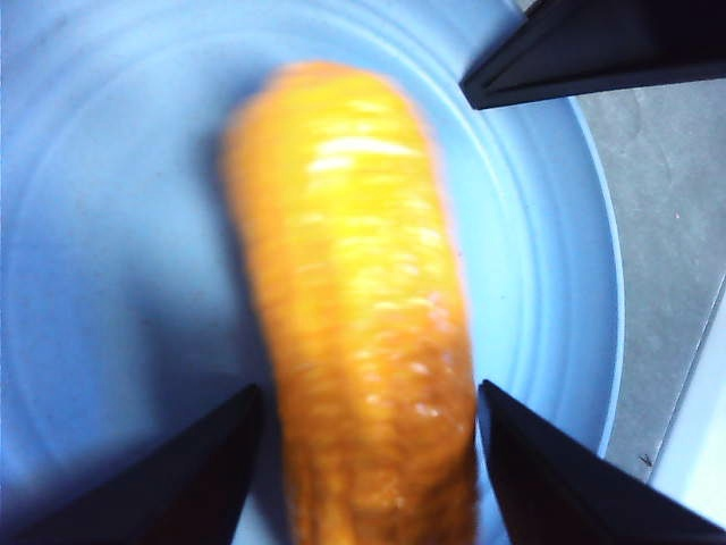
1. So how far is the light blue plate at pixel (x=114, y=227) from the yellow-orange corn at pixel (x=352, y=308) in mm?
70mm
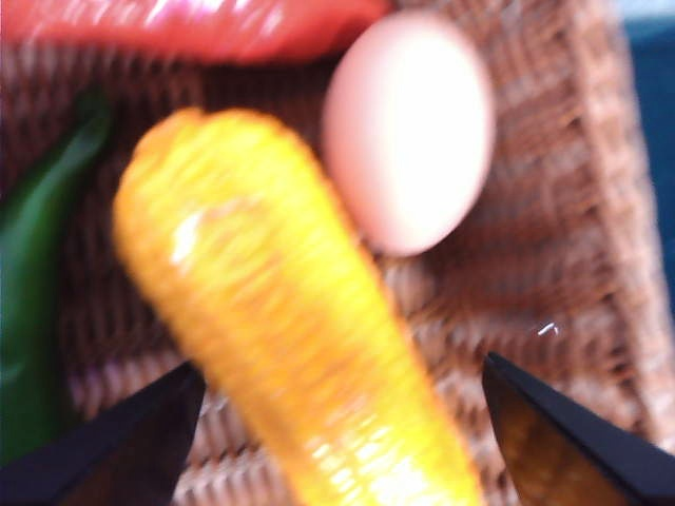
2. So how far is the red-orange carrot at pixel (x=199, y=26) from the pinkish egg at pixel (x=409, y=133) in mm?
57mm
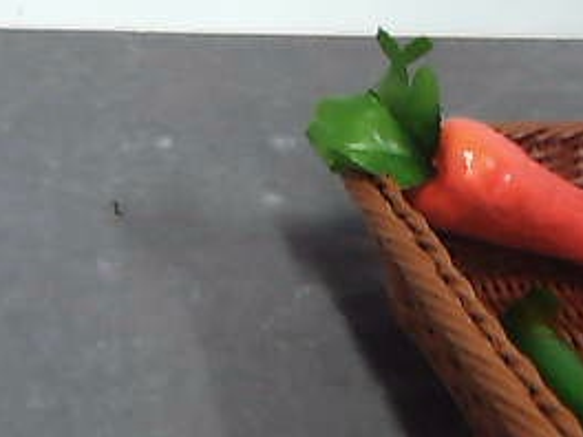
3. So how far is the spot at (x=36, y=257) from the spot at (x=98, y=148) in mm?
122mm
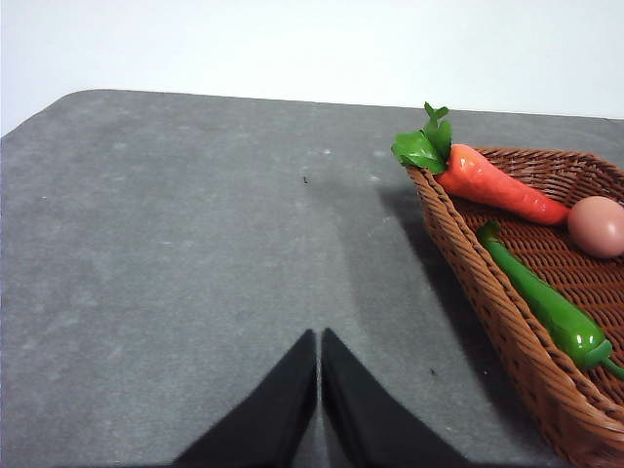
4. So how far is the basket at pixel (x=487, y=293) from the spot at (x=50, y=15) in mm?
700mm
